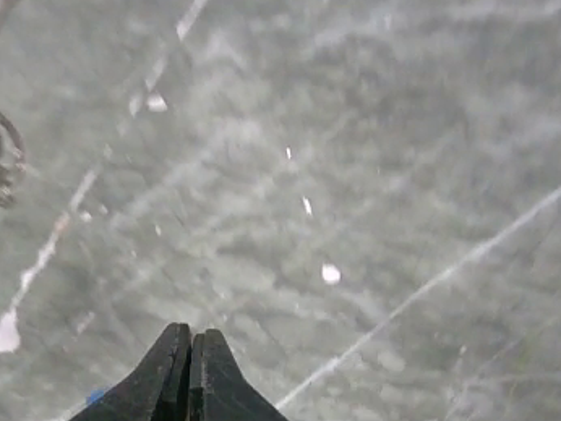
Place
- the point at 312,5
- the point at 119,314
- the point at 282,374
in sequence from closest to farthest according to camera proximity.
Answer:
the point at 282,374
the point at 119,314
the point at 312,5

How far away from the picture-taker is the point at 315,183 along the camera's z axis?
10.32 inches

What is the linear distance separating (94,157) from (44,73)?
0.06 m

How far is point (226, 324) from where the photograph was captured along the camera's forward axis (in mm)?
251

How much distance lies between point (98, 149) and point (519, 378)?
0.20 m

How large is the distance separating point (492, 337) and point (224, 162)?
4.96 inches

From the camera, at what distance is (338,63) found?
277 mm

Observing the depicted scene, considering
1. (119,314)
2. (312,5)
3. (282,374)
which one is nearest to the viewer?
(282,374)

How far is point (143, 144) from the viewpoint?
284 mm

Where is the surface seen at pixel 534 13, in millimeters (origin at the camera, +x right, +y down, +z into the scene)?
(99, -77, 266)

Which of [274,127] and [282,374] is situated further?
[274,127]

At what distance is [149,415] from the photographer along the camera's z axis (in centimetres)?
8.7

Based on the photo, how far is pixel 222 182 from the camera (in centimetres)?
27.0

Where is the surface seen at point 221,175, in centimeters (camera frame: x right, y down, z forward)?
(-2.6, -1.5, 27.2)

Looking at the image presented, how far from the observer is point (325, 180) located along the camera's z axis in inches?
10.30

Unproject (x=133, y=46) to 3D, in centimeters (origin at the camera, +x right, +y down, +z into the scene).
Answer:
(-6.9, -7.7, 30.1)

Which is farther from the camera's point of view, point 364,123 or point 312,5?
point 312,5

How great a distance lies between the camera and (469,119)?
0.26m

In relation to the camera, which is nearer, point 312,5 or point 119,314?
point 119,314

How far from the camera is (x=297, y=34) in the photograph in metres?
0.28

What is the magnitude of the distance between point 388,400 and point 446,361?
0.082ft

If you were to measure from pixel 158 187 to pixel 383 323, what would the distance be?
0.11 m

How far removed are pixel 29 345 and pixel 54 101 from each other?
11.7cm
